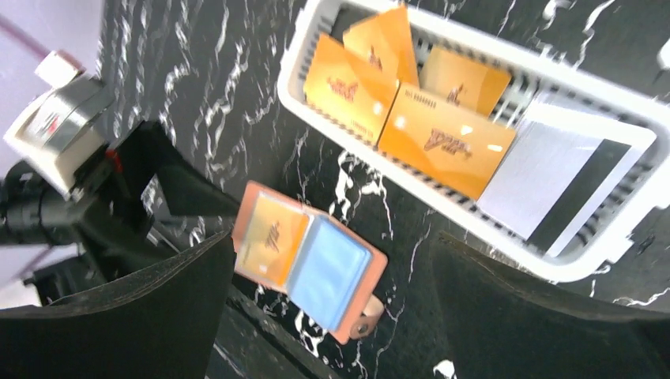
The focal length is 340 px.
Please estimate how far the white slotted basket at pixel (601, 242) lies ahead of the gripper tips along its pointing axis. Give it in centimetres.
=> 1.4cm ahead.
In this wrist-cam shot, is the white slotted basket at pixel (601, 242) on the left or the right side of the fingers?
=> Should be right.
